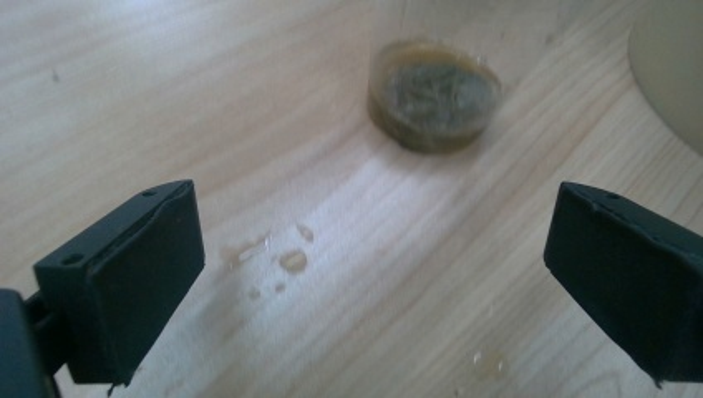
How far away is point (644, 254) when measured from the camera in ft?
0.212

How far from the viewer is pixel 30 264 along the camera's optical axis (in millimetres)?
111

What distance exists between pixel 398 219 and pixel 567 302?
0.199 feet

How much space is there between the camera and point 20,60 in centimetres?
14.5

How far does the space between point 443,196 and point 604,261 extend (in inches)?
2.42

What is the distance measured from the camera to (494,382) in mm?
104

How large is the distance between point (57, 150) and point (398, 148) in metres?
0.125

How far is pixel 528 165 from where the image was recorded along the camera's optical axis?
0.455 ft

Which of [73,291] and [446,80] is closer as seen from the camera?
[73,291]

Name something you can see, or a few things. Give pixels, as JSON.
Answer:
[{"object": "glass", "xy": [433, 97]}]

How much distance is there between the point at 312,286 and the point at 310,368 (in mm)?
24

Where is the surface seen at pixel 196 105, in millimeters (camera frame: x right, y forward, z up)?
(-61, 141, 37)

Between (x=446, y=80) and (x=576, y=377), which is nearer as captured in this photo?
(x=576, y=377)

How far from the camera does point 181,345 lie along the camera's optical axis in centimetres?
10.3

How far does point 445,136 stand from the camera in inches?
5.04

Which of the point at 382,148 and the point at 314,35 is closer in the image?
the point at 382,148

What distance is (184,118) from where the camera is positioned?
0.453ft

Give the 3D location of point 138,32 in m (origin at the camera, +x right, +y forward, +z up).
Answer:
(-0.094, 0.157, 0.073)
